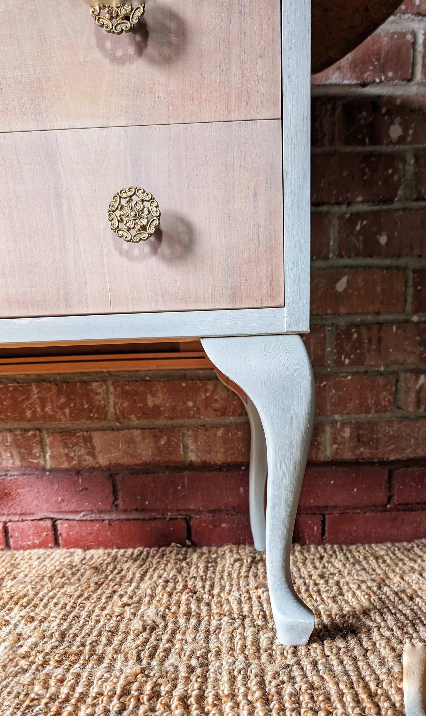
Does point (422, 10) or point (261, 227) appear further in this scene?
point (422, 10)

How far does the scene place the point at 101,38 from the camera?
1.37ft

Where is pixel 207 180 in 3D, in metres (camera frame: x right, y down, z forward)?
(-0.01, -0.17, 0.43)

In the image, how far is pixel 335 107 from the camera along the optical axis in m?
0.81

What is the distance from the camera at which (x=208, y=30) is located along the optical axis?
16.3 inches

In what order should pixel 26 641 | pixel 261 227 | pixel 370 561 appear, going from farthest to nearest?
1. pixel 370 561
2. pixel 26 641
3. pixel 261 227

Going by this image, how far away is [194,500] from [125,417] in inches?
8.4

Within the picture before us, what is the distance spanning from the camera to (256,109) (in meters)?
0.42

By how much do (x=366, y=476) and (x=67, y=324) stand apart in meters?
0.67

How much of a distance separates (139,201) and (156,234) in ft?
0.11

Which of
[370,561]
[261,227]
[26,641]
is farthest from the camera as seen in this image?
[370,561]

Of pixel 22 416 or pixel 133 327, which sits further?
pixel 22 416

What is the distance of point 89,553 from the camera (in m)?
0.85

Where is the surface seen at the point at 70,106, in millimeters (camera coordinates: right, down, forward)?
(-137, -241, 426)

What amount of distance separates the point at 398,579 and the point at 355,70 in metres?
0.87

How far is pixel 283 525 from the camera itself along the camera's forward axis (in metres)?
0.50

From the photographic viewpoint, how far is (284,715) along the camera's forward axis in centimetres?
42

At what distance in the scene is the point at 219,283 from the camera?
450 mm

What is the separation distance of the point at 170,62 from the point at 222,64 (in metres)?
0.05

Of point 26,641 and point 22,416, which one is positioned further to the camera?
point 22,416

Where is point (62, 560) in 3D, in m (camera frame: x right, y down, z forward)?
(-0.28, 0.37, 0.81)

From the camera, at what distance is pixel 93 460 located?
877 mm
